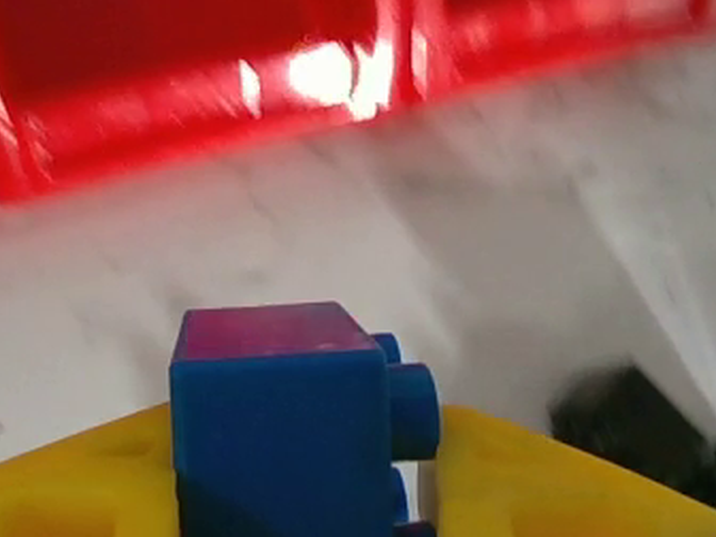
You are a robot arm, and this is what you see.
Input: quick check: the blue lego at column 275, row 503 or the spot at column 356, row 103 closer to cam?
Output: the blue lego at column 275, row 503
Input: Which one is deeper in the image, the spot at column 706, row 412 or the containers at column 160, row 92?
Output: the spot at column 706, row 412
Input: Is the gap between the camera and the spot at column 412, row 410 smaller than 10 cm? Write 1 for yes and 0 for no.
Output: 1
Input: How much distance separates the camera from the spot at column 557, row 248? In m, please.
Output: 0.282 m
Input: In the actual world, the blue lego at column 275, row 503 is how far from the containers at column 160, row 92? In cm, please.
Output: 16.1 cm
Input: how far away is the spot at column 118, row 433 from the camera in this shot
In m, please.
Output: 0.084 m
